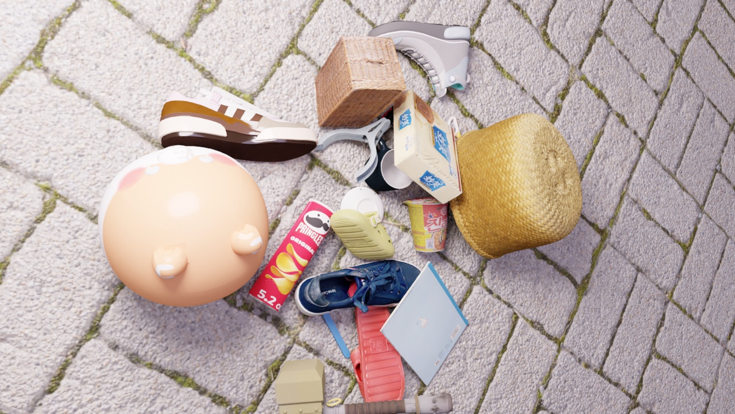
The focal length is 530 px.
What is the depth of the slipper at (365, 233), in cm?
107.7
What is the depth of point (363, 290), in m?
1.003
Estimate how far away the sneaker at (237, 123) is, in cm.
98.8
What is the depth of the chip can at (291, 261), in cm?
103.3
